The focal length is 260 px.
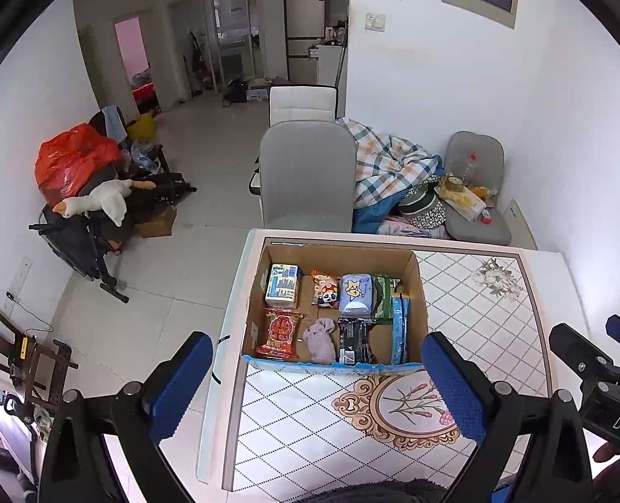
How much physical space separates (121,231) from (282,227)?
4.302 feet

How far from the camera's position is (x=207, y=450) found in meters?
0.377

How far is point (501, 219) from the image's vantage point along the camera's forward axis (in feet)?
3.760

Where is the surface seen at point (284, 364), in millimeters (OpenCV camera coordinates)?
(-45, 196, 413)

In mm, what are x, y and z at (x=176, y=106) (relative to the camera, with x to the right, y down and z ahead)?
(-2370, -2590, 3590)

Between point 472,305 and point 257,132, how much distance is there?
2729 mm

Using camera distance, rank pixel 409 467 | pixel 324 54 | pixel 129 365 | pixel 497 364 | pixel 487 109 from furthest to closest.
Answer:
1. pixel 324 54
2. pixel 129 365
3. pixel 487 109
4. pixel 497 364
5. pixel 409 467

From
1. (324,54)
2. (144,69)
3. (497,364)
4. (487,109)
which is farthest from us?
(144,69)

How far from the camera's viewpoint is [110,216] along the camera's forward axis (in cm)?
117.5

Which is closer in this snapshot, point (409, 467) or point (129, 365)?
point (409, 467)

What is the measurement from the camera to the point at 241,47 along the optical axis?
304.3 cm

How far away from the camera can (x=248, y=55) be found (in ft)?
10.261

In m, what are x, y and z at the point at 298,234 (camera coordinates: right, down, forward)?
(-0.031, -0.047, 0.717)

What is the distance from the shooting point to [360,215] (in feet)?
3.828

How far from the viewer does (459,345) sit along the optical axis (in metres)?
0.505

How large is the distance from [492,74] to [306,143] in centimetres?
102.0

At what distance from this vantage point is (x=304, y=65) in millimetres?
3083

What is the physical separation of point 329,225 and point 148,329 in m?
1.209

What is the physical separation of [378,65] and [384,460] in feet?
4.655

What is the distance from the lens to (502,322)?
526 mm

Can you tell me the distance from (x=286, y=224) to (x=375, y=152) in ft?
1.887

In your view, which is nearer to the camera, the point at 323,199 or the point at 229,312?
the point at 229,312

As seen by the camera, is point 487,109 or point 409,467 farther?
point 487,109
